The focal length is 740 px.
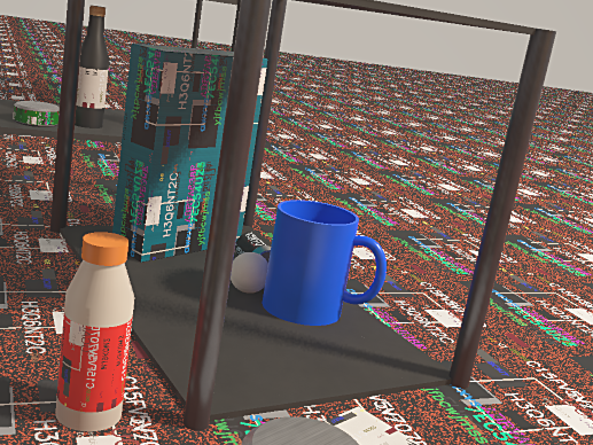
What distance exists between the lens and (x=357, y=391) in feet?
2.027

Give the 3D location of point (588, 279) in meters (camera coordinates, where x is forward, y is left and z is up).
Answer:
(1.052, -0.405, -0.078)

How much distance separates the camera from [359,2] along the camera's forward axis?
49.7 centimetres

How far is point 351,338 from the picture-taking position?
0.716m

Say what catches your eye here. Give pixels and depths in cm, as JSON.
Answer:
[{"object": "bottle", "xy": [95, 336], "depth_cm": 48.9}, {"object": "ball", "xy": [249, 272], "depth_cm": 75.9}]

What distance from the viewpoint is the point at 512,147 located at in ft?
1.996

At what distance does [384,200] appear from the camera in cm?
131.0

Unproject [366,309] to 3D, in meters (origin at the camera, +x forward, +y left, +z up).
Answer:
(0.809, -0.075, -0.093)

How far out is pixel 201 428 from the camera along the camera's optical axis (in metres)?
0.534

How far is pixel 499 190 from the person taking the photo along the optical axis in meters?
0.620

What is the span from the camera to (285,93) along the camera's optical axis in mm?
2634

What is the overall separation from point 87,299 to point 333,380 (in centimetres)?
23.7
